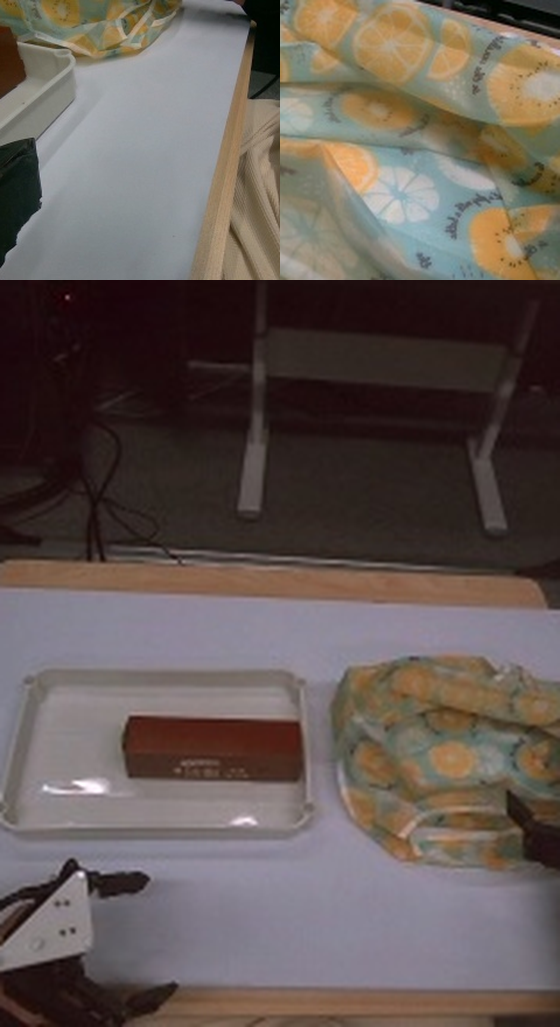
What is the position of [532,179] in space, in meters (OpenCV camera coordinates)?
(0.064, 0.023, 0.235)

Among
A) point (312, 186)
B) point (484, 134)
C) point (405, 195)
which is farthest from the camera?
point (484, 134)

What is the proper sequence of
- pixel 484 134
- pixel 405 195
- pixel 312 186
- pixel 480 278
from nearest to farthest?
pixel 312 186 → pixel 480 278 → pixel 405 195 → pixel 484 134

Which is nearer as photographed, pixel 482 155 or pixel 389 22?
pixel 389 22

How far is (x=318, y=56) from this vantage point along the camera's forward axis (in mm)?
246

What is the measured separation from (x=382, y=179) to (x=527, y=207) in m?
0.079

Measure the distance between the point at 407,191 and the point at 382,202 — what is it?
1.6 cm

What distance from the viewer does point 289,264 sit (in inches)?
5.47

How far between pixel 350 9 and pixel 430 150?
0.099m

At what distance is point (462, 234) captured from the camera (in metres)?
0.199

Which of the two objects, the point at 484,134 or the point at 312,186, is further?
the point at 484,134

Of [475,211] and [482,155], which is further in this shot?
[482,155]

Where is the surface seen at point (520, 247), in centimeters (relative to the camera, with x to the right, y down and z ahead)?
(5.0, 5.4, 20.1)

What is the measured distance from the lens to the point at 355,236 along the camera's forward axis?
122 mm

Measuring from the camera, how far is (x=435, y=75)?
0.209 meters

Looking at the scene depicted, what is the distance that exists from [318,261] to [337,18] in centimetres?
15.6

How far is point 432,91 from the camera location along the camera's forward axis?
0.210 metres

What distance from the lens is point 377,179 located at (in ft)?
0.708

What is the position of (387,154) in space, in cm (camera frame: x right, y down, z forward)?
(-2.0, 0.9, 23.3)

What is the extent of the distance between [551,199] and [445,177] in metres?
0.059

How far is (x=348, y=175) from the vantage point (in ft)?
0.699

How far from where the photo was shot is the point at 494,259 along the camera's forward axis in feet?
0.631

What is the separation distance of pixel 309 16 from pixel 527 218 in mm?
180
